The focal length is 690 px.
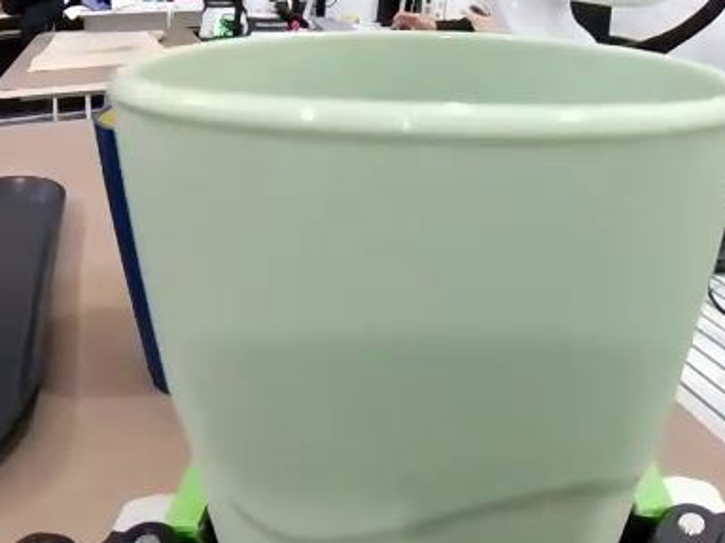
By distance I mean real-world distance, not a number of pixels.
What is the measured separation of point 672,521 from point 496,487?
0.146 ft

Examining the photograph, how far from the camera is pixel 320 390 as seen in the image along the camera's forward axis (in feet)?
0.223

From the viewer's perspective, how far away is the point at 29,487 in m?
0.230

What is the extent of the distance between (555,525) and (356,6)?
346.3cm

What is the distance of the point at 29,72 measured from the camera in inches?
60.64

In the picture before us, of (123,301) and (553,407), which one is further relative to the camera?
(123,301)

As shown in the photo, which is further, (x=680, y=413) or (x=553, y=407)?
(x=680, y=413)

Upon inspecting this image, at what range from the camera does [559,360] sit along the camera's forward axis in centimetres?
6.6

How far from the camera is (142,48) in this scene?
6.196 ft

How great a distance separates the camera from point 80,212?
471 mm

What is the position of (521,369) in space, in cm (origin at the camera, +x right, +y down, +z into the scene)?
(1.5, 1.0, 6.5)

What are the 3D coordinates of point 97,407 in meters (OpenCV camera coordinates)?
(-0.115, 0.059, 0.278)

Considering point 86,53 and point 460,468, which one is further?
point 86,53

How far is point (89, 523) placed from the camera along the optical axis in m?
0.218

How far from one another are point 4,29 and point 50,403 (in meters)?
4.171

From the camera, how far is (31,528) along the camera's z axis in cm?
21.1
